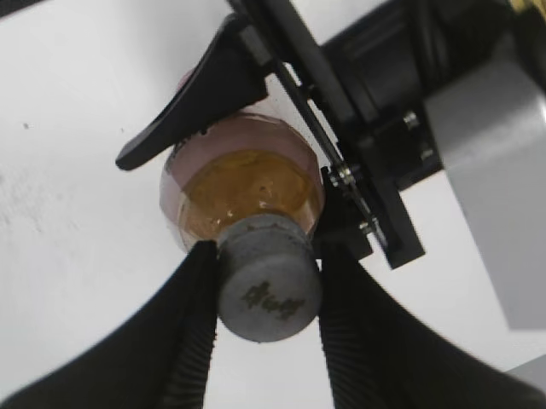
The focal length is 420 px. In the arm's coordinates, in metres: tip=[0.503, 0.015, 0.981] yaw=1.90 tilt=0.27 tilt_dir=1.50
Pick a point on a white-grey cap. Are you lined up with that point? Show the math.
White-grey cap: pixel (270, 298)
Where the gripper would land: (271, 276)
Gap right in the picture ≈ -0.005 m
Gap up in the picture ≈ 0.008 m, ignoring height (the point only appears below the landing spot because of the viewpoint)
Picture right, in the arm's axes = (cos(yaw), sin(yaw)) = (cos(1.90), sin(1.90)) = (-0.323, 0.946)
Picture up, in the arm's axes = (-sin(yaw), cos(yaw)) = (-0.946, -0.323)
Move = gap right × picture right + gap up × picture up = -0.005 × (-0.323, 0.946) + 0.008 × (-0.946, -0.323) = (-0.006, -0.007) m
Goal = tip + move = (0.503, 0.015) + (-0.006, -0.007) = (0.497, 0.008) m
Length of the move = √((-0.006)² + (-0.007)²) = 0.009 m
Lined up (within 0.02 m)? 0.009 < 0.02, so yes
